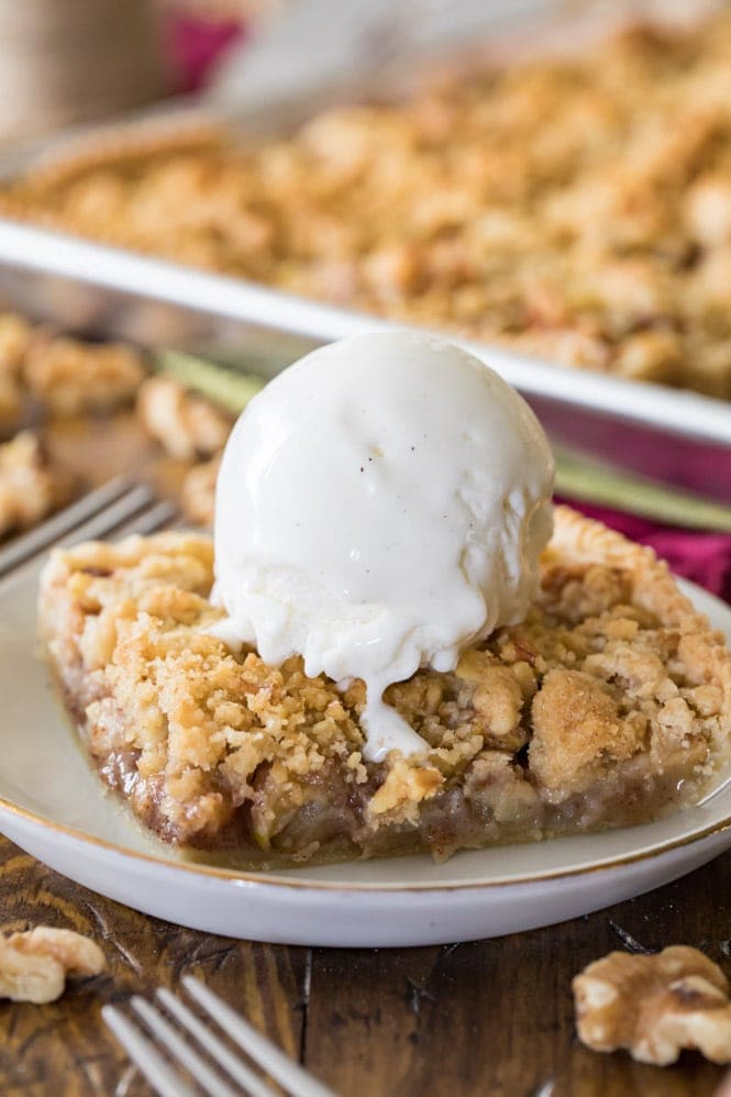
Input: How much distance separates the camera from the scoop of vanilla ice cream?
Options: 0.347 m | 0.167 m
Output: 0.347 m
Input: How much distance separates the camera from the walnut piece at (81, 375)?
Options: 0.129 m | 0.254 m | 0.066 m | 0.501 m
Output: 0.501 m
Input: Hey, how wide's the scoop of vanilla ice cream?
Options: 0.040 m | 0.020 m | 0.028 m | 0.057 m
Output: 0.057 m
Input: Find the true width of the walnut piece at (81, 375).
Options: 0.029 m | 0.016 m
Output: 0.016 m
